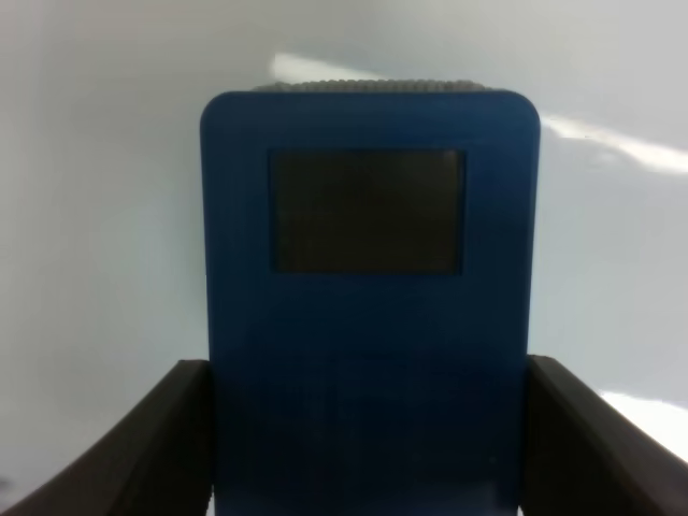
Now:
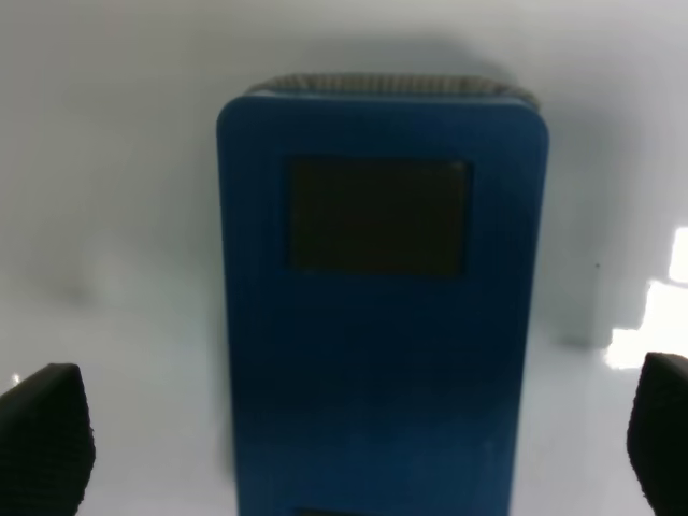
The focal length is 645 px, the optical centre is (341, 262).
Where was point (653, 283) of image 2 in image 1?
out of view
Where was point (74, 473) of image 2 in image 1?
on the gripper
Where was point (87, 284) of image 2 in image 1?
out of view
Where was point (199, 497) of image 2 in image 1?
out of view
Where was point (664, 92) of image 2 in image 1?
out of view
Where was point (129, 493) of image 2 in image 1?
out of view
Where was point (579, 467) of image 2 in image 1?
out of view
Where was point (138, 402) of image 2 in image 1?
out of view
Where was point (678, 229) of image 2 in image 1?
out of view
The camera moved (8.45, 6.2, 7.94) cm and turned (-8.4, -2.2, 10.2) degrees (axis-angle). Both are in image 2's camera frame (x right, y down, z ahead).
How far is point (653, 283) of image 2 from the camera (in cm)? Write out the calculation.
In image 1: out of view, so can't triangulate
Depth by eye: about 13.6 cm
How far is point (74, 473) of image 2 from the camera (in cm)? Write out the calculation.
In image 1: it moves with the camera, so can't triangulate
Depth by eye: about 11.2 cm
